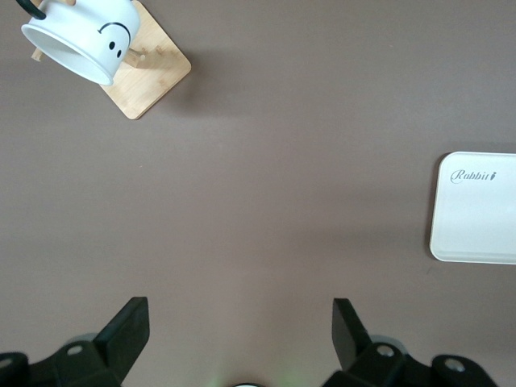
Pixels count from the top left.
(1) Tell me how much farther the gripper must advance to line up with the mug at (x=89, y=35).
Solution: 17.3 cm forward.
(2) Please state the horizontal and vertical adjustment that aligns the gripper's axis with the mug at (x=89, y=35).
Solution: The offset is 16.6 cm to the left and 21.3 cm up.
